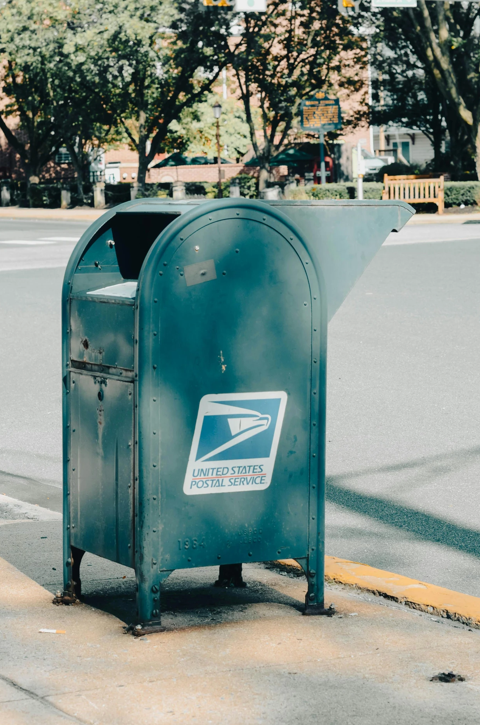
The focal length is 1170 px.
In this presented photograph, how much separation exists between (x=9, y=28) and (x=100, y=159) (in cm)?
1626

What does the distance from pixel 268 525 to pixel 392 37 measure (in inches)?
1629

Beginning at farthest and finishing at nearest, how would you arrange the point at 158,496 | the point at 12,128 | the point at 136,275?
1. the point at 12,128
2. the point at 136,275
3. the point at 158,496

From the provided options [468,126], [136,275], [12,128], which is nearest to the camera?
[136,275]

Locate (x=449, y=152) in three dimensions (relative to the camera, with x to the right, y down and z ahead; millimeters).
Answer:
(8152, -8181, 45662)

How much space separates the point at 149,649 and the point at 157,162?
5734 cm

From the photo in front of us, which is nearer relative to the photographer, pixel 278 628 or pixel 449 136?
pixel 278 628

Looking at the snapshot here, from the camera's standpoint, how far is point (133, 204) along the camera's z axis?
4.49 m

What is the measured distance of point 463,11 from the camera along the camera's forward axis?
40.0 metres

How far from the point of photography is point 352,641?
13.5ft

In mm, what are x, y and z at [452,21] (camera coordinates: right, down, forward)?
(7248, -11612, 40087)

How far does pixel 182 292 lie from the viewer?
4022mm

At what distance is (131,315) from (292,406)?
678 mm

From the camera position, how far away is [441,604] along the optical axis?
14.8 feet

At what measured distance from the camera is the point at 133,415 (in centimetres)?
409

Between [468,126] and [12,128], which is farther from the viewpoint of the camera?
[12,128]

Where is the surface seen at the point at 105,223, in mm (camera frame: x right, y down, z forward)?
(-525, -541, 4563)

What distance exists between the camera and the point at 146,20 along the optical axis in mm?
43103

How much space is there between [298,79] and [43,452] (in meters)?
39.8

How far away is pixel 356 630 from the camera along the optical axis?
14.0ft

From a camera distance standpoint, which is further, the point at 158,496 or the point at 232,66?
the point at 232,66

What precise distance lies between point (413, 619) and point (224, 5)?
69.7 ft

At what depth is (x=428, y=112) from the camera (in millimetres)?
47440
